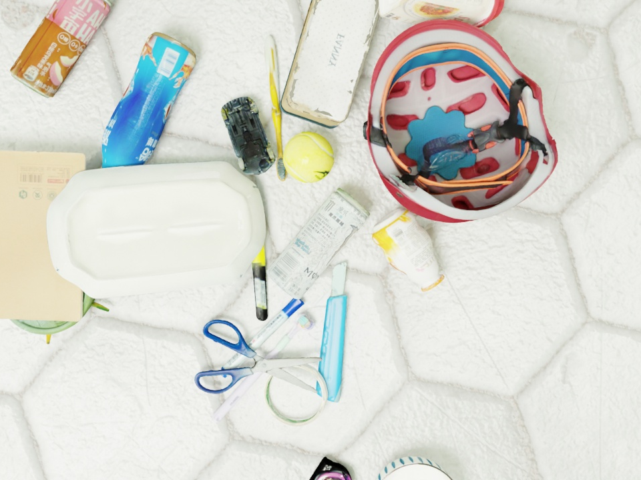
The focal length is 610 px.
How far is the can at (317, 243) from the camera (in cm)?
79.1
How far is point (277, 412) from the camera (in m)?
0.804
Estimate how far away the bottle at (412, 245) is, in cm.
79.2
